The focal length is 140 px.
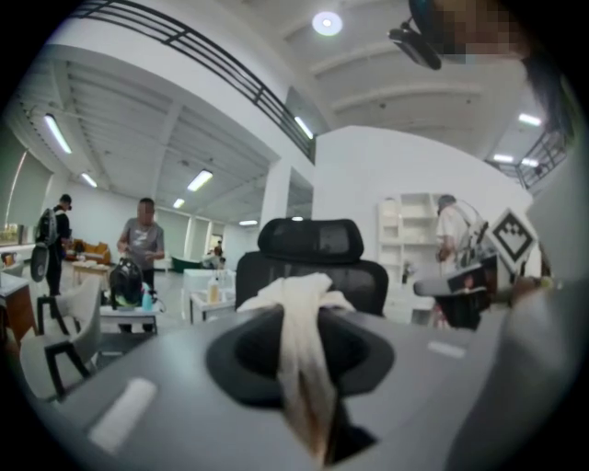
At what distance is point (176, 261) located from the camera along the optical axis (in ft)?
14.21

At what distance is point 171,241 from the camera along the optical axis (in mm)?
4201

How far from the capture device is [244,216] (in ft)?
16.16

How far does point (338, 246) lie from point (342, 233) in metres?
0.05

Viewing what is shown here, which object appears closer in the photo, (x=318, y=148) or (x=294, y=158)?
(x=294, y=158)

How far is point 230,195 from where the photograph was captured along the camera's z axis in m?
3.50

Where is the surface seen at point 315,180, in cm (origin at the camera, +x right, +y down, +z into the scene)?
(38.8, -108.7, 264.7)

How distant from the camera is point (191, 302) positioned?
3.908 ft

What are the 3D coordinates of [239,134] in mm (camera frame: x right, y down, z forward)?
(-683, -1223, 1401)

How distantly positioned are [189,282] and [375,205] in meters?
4.30

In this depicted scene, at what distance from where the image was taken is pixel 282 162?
73.60 inches

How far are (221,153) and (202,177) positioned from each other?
594 mm

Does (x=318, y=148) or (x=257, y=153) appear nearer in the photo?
(x=257, y=153)

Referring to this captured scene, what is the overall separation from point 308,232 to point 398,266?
5.650 feet

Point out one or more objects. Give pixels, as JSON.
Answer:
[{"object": "black mesh office chair", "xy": [312, 266]}, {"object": "cloth", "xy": [303, 360]}]

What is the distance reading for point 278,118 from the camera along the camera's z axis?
203.3cm

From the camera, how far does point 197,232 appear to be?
4.76 metres

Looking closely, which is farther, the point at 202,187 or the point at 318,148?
the point at 202,187
